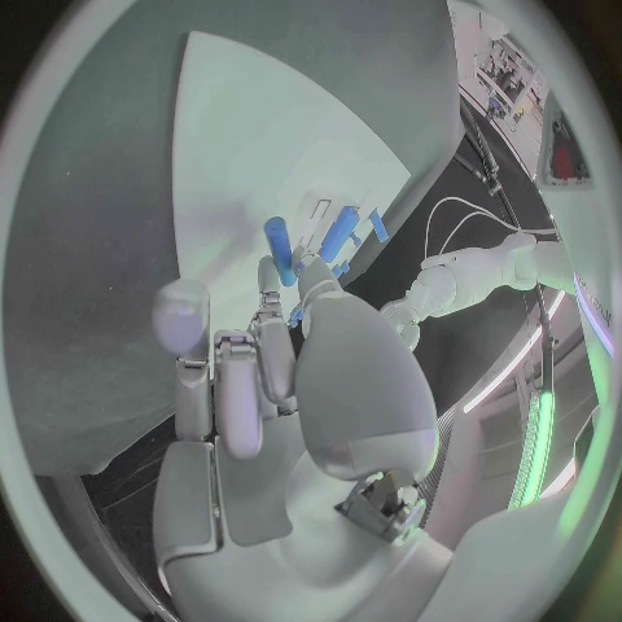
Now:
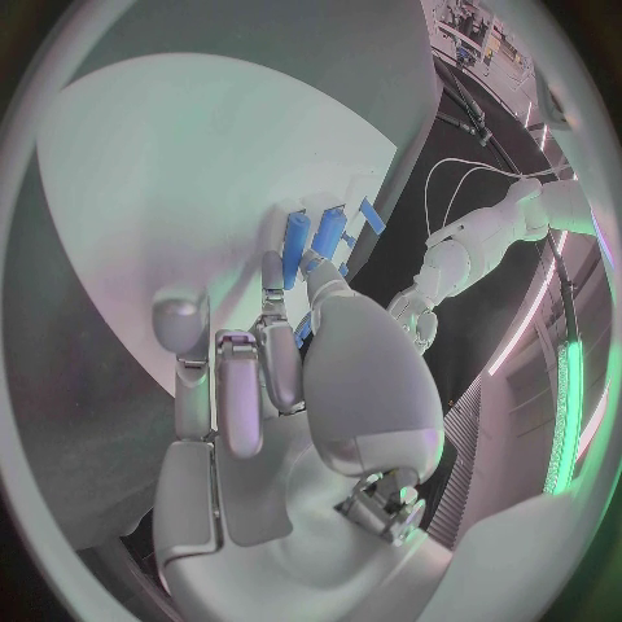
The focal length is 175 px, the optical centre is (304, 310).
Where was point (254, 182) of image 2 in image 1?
[304, 168]
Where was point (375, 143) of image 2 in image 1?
[391, 166]
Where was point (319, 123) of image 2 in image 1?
[354, 142]
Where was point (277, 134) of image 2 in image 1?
[327, 141]
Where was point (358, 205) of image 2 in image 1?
[369, 212]
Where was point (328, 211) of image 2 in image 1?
[347, 208]
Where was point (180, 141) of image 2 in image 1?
[273, 123]
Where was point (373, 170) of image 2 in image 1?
[386, 188]
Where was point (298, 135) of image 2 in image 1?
[339, 146]
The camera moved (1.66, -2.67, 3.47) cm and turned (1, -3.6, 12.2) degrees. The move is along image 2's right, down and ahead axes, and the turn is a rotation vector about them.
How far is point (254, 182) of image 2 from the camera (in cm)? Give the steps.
Same point in image 1: (304, 168)
Lens distortion: too large to triangulate
Depth by eye ≈ 8.4 cm
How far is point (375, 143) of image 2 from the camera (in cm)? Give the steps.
Same point in image 1: (391, 166)
Lens distortion: too large to triangulate
Depth by eye ≈ 16.2 cm
